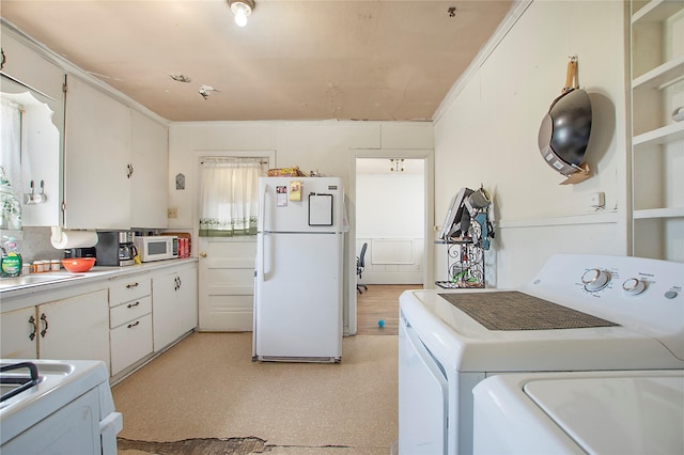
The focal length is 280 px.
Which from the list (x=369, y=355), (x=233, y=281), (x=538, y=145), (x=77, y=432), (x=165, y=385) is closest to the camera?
(x=77, y=432)

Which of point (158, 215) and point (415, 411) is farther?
point (158, 215)

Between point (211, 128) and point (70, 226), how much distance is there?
173 centimetres

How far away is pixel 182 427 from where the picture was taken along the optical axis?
1654 mm

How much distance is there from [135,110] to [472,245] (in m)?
3.22

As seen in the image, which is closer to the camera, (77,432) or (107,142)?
(77,432)

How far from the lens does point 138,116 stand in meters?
2.76

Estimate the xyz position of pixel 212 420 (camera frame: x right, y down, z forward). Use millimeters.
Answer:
(-788, 1171, 1720)

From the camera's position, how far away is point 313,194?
8.25 feet

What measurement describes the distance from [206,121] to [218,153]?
386mm

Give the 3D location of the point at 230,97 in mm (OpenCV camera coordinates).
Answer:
(-1044, -1214, 2650)

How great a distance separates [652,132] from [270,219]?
2.27 metres

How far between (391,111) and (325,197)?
123cm

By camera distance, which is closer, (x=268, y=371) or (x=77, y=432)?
(x=77, y=432)

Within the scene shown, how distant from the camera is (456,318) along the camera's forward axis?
79 cm

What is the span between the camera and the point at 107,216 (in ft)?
7.78

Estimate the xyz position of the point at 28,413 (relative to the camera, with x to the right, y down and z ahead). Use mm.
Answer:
(-640, 381, 579)

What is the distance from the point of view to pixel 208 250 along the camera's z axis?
128 inches

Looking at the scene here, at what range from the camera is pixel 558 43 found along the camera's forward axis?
126 cm

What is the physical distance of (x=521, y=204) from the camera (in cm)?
154

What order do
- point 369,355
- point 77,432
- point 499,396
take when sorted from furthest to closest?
1. point 369,355
2. point 77,432
3. point 499,396

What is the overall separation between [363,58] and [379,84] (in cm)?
41

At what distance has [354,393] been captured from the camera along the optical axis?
2008 mm
